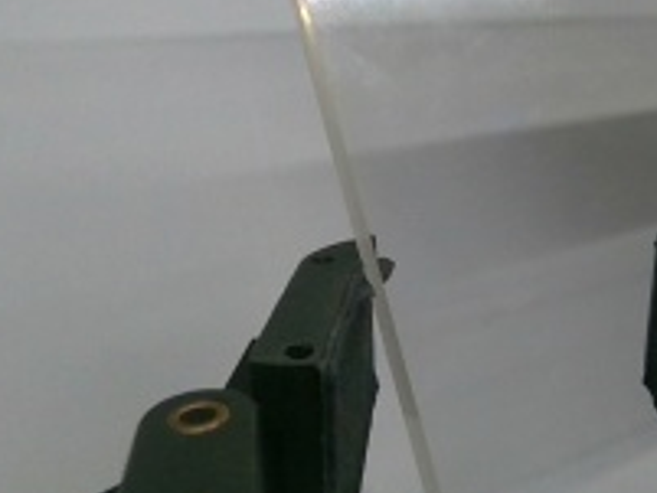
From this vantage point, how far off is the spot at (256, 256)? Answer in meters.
0.192m

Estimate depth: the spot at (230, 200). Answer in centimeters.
20.2cm

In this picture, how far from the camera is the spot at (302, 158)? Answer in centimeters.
21.8cm

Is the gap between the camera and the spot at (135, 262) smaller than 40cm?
yes

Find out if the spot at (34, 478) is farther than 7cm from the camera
yes

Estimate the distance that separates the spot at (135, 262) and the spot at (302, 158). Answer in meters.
0.060m

